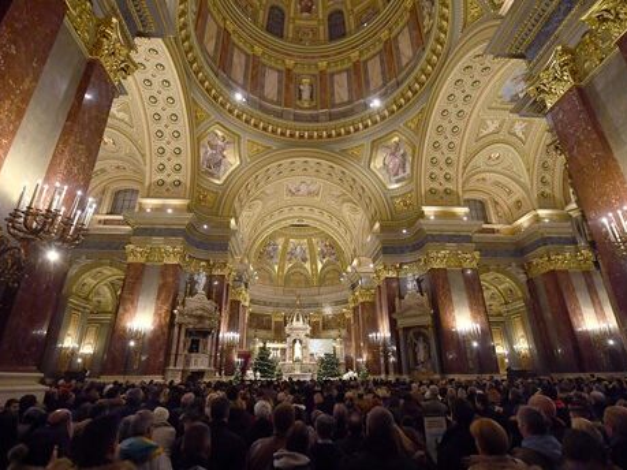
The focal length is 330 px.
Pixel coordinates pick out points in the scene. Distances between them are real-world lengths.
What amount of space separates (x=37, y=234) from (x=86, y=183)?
1.76 meters

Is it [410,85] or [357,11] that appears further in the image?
[357,11]

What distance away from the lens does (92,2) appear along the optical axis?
5.94 metres

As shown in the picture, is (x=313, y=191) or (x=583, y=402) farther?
(x=313, y=191)

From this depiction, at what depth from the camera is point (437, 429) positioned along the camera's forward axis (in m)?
3.70

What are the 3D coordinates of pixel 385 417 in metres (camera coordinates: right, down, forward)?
(0.49, 1.23, 2.22)

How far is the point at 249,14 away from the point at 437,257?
16983 millimetres

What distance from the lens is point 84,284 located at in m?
18.5

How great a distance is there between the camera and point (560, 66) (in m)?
6.57

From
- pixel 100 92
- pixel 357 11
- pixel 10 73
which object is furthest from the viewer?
pixel 357 11

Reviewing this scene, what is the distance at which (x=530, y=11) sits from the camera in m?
7.02

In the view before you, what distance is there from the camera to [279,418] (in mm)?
2737

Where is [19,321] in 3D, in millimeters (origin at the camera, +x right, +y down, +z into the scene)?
(-3974, 1173, 4436)

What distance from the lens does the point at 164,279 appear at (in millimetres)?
13493

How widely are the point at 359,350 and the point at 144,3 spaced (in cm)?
2090

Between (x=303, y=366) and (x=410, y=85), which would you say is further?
(x=303, y=366)

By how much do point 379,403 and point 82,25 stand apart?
26.3 feet

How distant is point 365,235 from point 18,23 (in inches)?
793

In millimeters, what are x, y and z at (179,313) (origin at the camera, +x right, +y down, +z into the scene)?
(-5379, 3152, 13209)

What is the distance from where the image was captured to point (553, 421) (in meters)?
3.52

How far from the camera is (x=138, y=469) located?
2.10 meters

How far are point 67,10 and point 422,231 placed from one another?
14153 millimetres

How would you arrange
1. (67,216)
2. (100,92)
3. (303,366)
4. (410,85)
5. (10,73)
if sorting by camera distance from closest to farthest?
(10,73)
(67,216)
(100,92)
(410,85)
(303,366)
